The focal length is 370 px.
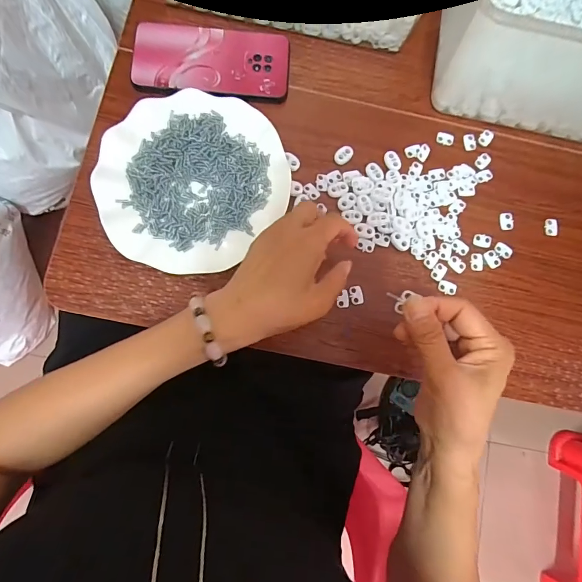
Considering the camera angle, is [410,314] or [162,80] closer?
[410,314]

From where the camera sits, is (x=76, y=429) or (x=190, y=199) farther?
(x=190, y=199)

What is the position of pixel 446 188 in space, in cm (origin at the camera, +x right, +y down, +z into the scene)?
(16.9, -11.1, 40.6)

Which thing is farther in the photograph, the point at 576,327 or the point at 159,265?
the point at 576,327

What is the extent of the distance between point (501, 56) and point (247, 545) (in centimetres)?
57.2

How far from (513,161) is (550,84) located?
101 millimetres

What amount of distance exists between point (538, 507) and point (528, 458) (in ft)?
0.376

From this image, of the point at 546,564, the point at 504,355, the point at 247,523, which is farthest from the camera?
the point at 546,564

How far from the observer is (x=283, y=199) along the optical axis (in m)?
0.374

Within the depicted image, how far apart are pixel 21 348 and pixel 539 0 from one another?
102.0cm

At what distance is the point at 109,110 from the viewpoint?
1.294 ft

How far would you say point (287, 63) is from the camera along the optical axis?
1.340 feet

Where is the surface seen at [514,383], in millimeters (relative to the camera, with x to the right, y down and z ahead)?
(231, 96, 385)

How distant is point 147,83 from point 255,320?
0.962ft

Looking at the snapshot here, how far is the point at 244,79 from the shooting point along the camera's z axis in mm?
403

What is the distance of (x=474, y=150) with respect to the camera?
419mm

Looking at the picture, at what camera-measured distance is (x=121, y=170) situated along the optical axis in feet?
1.209

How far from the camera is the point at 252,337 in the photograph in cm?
28.1

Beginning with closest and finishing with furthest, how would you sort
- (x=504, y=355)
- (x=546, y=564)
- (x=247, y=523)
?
(x=504, y=355) < (x=247, y=523) < (x=546, y=564)

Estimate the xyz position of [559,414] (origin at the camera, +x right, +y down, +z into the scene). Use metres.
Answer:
(0.646, 0.298, 0.899)

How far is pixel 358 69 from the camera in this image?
17.08 inches

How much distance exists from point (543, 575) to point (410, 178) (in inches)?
38.77

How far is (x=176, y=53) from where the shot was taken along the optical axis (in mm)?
401
